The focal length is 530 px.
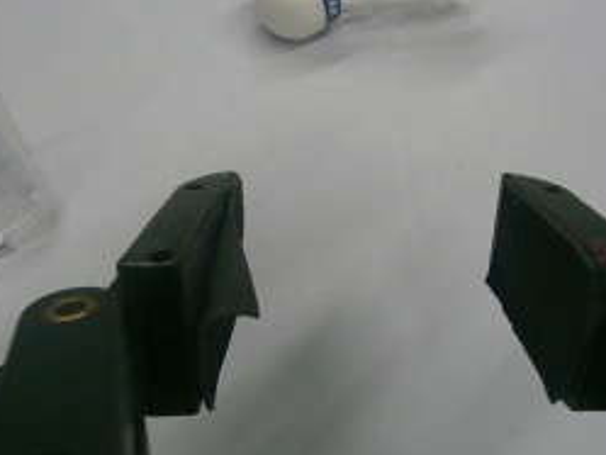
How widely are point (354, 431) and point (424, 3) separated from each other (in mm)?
151

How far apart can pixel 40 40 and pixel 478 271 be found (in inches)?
5.88

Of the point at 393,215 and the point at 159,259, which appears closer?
the point at 159,259

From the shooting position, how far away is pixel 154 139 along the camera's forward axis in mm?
156

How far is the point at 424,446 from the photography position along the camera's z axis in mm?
120

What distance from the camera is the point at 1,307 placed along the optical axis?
0.13 m

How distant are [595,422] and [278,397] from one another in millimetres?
81

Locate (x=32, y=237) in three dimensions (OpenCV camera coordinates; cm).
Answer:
(-6.7, 0.3, 13.7)

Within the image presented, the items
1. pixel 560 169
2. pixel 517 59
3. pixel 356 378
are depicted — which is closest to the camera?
pixel 356 378

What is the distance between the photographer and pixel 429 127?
6.72 inches

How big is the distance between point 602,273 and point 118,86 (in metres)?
0.14

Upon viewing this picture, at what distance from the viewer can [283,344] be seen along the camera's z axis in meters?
0.13

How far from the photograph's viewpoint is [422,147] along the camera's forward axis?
0.17 m

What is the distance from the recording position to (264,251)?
0.14 m

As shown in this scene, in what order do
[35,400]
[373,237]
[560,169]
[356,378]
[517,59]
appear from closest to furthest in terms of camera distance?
[35,400] → [356,378] → [373,237] → [560,169] → [517,59]

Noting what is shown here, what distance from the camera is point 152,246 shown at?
80mm

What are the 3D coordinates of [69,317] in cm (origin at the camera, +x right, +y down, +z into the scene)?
(-3.2, 1.2, 7.4)

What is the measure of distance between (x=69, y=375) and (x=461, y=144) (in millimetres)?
138

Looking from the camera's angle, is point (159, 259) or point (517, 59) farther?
point (517, 59)

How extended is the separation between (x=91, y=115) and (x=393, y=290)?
0.10 m

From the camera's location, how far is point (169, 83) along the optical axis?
0.549 ft

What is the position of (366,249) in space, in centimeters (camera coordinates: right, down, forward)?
(1.8, 0.6, 14.6)

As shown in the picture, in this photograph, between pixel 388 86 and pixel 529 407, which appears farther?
pixel 388 86
